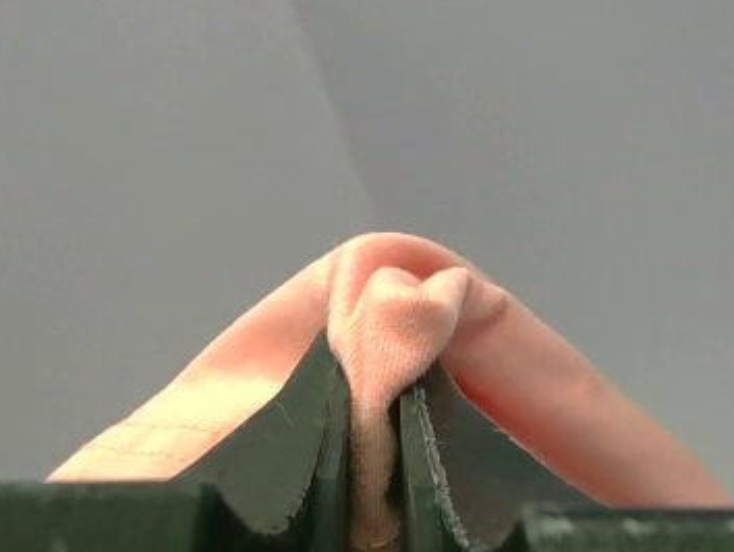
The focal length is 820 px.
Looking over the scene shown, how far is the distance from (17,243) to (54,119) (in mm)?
121

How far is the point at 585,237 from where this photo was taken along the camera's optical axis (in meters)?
0.715

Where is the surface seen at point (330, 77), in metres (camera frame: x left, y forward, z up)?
(0.038, 0.848, 0.207)

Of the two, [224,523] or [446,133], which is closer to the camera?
[224,523]

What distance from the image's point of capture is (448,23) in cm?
69.4

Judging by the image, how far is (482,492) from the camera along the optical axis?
0.252ft

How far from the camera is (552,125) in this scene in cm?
67.3

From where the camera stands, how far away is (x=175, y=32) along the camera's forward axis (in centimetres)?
78.9

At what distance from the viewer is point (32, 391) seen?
30.60 inches

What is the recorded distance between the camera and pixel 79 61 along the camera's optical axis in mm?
764

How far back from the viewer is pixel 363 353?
0.118 m

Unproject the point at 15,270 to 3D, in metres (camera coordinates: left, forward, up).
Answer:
(0.328, 0.766, 0.005)

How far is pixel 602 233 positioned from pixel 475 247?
6.28 inches

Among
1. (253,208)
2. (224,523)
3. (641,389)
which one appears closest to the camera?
(224,523)

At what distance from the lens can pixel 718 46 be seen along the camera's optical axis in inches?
21.11

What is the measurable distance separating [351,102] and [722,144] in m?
0.394

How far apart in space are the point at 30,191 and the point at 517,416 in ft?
2.316

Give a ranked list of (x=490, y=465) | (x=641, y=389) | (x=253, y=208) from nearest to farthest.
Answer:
(x=490, y=465) < (x=641, y=389) < (x=253, y=208)

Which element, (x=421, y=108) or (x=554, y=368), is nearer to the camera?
(x=554, y=368)

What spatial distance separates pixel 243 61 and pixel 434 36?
0.695 ft

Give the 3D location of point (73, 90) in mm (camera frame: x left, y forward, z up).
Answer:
(276, 765, 175)

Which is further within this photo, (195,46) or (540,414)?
(195,46)

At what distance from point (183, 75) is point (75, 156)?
129mm
